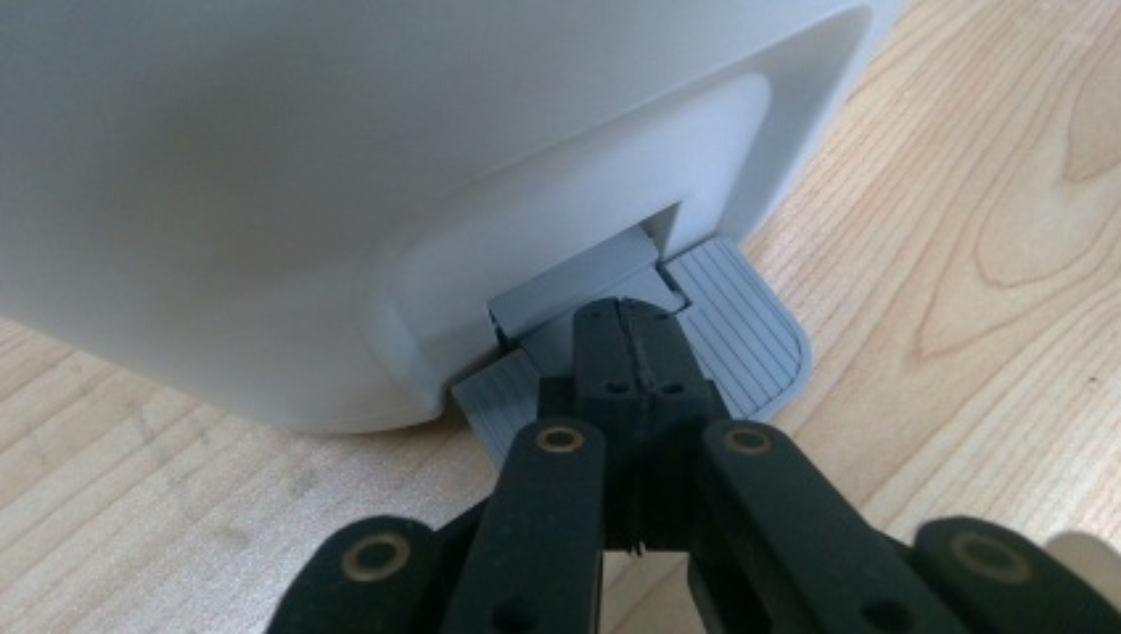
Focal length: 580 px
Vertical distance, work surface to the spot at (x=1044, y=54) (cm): 0
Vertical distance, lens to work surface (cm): 12
